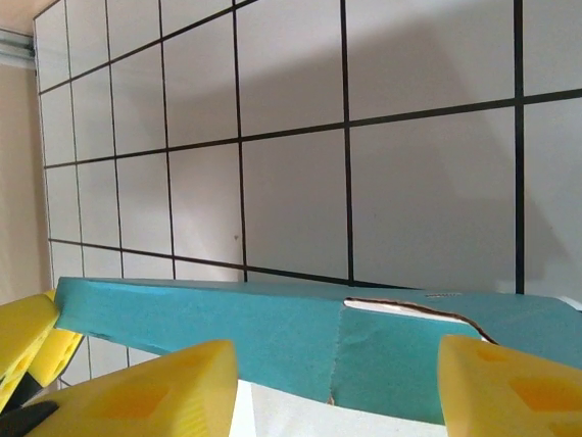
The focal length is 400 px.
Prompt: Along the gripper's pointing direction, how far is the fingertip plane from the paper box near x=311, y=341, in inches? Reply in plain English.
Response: To be level with the paper box, the gripper must still advance 0.5 in.

